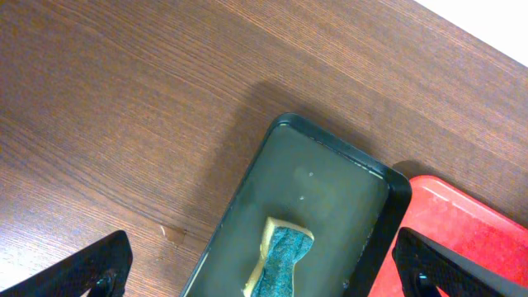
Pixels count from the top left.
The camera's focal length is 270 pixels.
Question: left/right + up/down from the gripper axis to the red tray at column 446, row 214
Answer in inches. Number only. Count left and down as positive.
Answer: [-9.7, 6.6]

